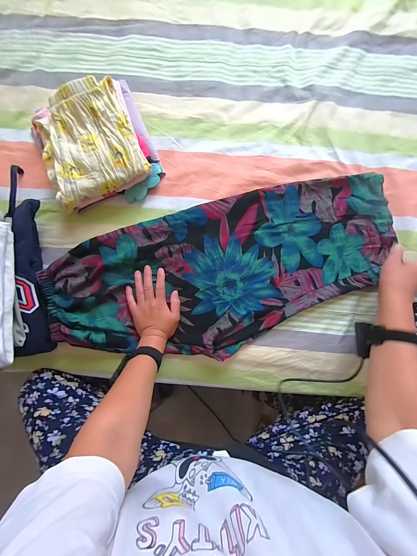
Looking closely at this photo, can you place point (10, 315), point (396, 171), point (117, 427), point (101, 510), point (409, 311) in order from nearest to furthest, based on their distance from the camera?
point (101, 510), point (117, 427), point (409, 311), point (10, 315), point (396, 171)

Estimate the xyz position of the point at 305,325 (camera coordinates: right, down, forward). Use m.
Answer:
(0.221, 0.109, 0.495)

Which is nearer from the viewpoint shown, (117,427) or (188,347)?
(117,427)

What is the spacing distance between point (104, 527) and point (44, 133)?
669 millimetres

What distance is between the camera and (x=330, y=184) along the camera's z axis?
0.49 m

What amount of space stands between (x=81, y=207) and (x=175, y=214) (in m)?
0.22

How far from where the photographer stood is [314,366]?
49.0cm

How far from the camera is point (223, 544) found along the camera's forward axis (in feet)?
0.71

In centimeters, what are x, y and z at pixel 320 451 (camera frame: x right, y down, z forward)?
(23.2, 35.9, 44.8)

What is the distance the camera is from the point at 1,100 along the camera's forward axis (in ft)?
1.74

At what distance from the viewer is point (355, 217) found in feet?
1.59

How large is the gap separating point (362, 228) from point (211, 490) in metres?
0.56

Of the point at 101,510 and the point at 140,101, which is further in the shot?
the point at 140,101

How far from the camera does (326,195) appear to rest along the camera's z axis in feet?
1.61

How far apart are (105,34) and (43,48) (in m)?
0.16

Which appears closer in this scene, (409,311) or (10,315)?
(409,311)

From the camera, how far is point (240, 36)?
0.53 metres

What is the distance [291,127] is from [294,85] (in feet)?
0.34

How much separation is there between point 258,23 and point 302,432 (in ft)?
3.20

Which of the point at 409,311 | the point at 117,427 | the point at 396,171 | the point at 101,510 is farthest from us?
the point at 396,171

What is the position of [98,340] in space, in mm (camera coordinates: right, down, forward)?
(-241, 136, 472)

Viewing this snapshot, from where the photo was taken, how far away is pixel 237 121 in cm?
51.7

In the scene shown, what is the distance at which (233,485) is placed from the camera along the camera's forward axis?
264mm
